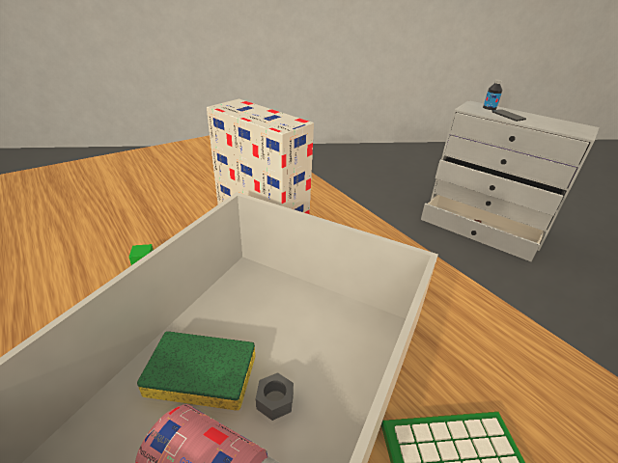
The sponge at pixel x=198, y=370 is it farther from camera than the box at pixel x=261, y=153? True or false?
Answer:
false
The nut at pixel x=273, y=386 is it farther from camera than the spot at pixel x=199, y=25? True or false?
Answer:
false
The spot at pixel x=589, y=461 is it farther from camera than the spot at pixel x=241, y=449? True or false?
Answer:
true
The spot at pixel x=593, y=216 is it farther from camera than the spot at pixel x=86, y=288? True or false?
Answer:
true
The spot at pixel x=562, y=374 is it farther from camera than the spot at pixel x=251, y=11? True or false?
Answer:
false
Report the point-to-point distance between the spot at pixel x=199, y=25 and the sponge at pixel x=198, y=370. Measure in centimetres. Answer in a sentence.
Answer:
In the real scene, the spot at pixel x=199, y=25 and the sponge at pixel x=198, y=370 are separated by 266.0 centimeters, point to point.
